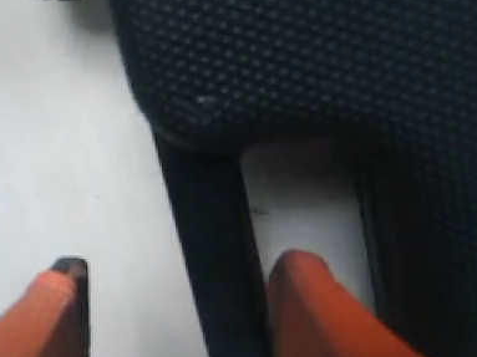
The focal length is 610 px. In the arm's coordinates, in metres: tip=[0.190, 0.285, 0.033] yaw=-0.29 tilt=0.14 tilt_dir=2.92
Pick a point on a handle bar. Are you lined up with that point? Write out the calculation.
Handle bar: at (202, 202)
Where the gripper would land: (187, 290)
Gap right in the image ≈ 0.003 m
Gap up in the image ≈ 0.020 m
Image right, in the arm's axes = (cos(yaw), sin(yaw)) = (cos(-0.29), sin(-0.29)) = (0.958, -0.286)
Image up, in the arm's axes = (-sin(yaw), cos(yaw)) = (0.286, 0.958)
Move = gap right × image right + gap up × image up = 0.003 × (0.958, -0.286) + 0.020 × (0.286, 0.958) = (0.009, 0.018) m
Goal = tip + move = (0.190, 0.285) + (0.009, 0.018) = (0.199, 0.303) m
Length of the move = √(0.009² + 0.018²) = 0.02012 m
Lined up (within 0.02 m)? 0.02012 ≥ 0.02, so no
